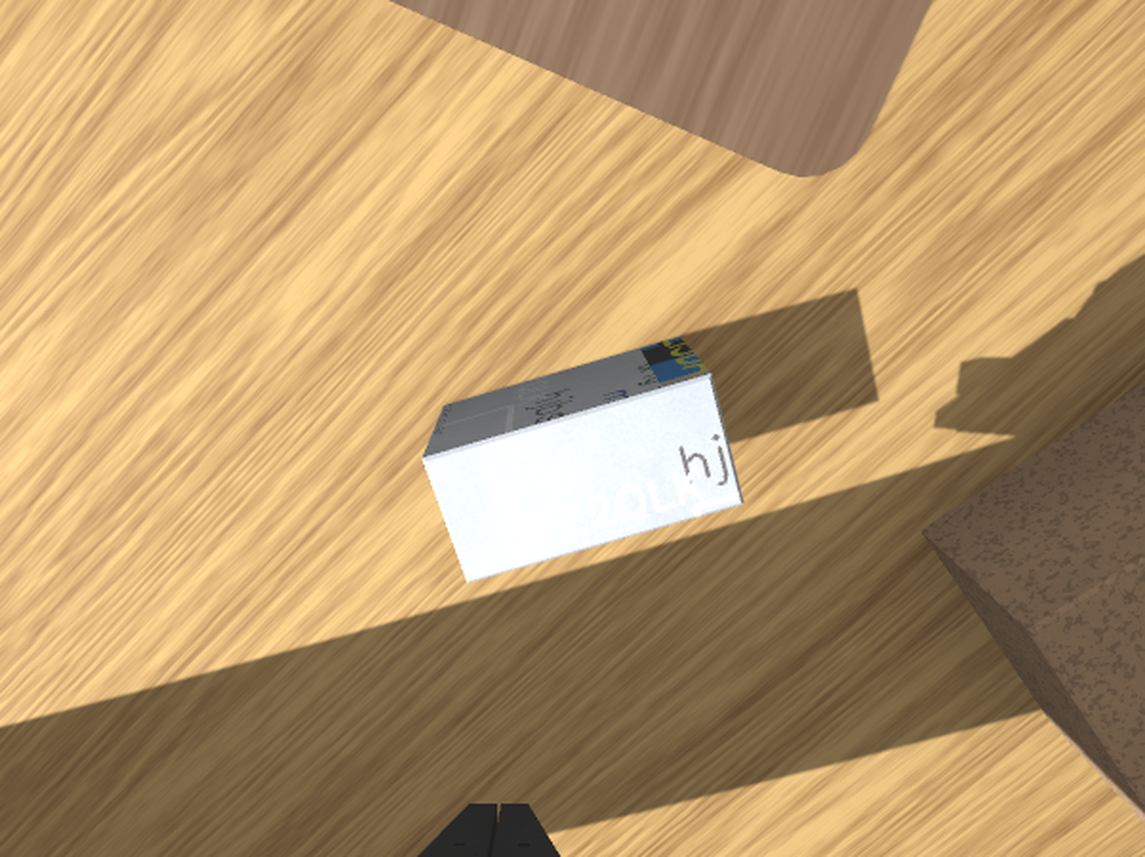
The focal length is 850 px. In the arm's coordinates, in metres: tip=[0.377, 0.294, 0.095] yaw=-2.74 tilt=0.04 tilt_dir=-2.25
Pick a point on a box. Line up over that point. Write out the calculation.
Box: at (582, 459)
Where the gripper would land: (517, 523)
Gap right in the picture ≈ 0.016 m
Gap up in the picture ≈ 0.035 m
Picture right, in the arm's axes = (cos(yaw), sin(yaw)) = (cos(-2.74), sin(-2.74)) = (-0.920, -0.391)
Picture up, in the arm's axes = (-sin(yaw), cos(yaw)) = (0.391, -0.920)
Move = gap right · picture right + gap up · picture up = 0.016 · (-0.920, -0.391) + 0.035 · (0.391, -0.920) = (-0.001, -0.038) m
Target = tip + move = (0.377, 0.294) + (-0.001, -0.038) = (0.376, 0.256) m
Length of the move = √((-0.001)² + (-0.038)²) = 0.038 m
Already lined up (within 0.02 m)? 0.038 ≥ 0.02, so no
